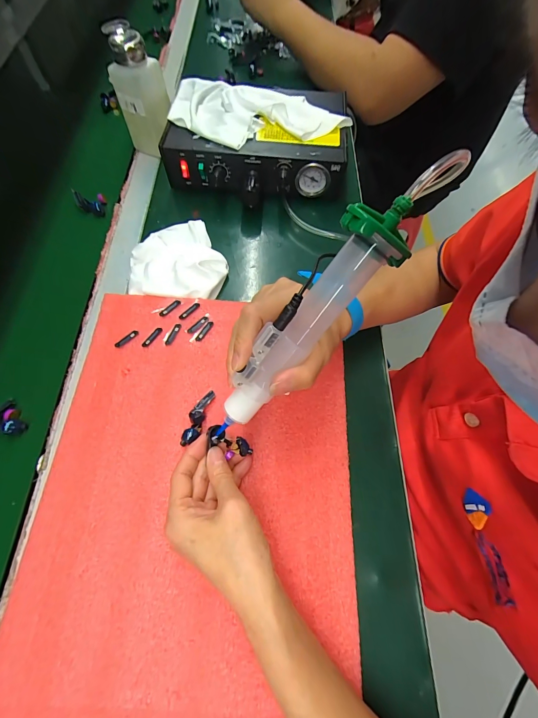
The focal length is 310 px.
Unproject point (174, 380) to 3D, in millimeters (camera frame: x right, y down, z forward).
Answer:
(-95, 21, 315)

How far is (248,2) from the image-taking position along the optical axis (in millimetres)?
529

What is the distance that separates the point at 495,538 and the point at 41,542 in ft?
1.117

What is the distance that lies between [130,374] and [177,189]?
10.89 inches

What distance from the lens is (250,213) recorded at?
416 mm

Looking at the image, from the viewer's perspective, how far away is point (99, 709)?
0.215 metres

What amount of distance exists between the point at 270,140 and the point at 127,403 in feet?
1.167

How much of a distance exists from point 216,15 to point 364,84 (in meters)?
0.393

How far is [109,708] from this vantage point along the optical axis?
0.215 m

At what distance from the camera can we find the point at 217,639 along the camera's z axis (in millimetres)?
233

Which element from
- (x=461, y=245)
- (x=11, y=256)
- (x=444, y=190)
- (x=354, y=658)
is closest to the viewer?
(x=354, y=658)

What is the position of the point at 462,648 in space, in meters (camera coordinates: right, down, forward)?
(0.328, 0.490, 0.531)

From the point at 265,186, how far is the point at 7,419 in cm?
39.5

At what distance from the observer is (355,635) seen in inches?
9.34

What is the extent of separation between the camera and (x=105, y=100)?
1.660 feet

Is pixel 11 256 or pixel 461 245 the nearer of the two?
pixel 461 245

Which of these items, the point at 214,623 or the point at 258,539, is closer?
the point at 258,539

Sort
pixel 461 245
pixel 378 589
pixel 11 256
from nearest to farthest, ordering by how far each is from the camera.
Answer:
pixel 378 589 → pixel 461 245 → pixel 11 256

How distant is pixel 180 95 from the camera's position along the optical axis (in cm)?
41.3

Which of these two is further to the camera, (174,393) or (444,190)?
(444,190)

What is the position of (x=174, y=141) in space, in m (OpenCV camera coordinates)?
(-0.115, -0.262, 0.379)

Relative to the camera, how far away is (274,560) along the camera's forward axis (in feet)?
0.839

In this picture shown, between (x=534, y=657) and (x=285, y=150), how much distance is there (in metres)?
0.496
